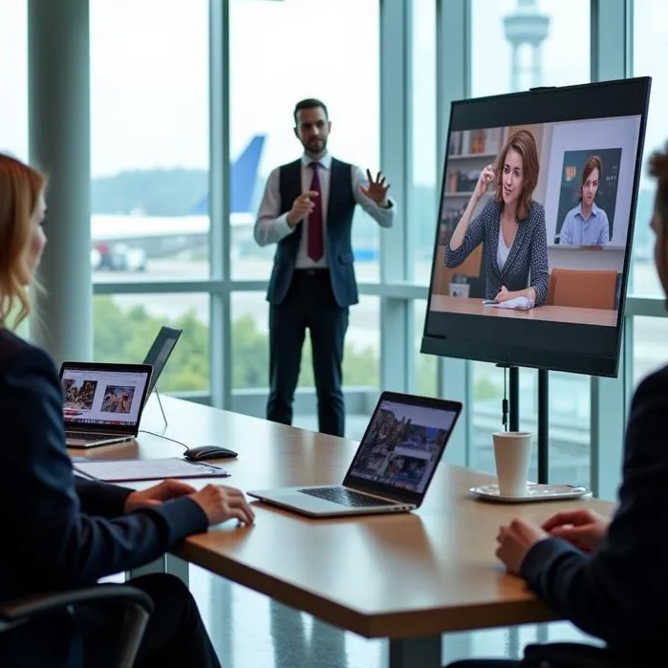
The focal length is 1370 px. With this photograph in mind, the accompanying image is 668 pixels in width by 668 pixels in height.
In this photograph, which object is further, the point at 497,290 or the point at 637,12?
the point at 637,12

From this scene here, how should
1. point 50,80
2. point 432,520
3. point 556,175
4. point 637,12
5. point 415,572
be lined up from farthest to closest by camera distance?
point 50,80
point 637,12
point 556,175
point 432,520
point 415,572

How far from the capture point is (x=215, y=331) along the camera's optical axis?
849cm

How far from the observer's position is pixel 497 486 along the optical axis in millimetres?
2604

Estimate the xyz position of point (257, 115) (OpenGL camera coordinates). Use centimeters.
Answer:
(-47, 136, -845)

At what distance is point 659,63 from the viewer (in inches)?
225

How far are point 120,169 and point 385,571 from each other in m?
6.61

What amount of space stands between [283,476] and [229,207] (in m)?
5.88

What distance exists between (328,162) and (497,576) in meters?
4.86

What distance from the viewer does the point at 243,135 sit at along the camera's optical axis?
27.8 ft

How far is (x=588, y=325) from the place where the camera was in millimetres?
3482

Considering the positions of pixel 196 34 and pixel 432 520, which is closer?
pixel 432 520

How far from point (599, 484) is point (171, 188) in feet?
12.0

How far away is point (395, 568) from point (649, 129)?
13.6 ft

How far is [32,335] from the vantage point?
7.59 metres

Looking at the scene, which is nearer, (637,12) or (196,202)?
(637,12)

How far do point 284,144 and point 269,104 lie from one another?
0.27 m

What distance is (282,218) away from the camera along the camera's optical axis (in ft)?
21.2

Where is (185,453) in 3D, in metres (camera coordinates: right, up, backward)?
(-0.32, -0.26, -2.96)

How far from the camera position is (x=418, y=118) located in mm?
7460

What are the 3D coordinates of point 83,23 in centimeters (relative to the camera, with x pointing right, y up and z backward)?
(-135, 168, -733)

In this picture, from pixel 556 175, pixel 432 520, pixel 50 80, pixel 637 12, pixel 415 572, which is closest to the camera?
pixel 415 572

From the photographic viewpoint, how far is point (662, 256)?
5.91 feet
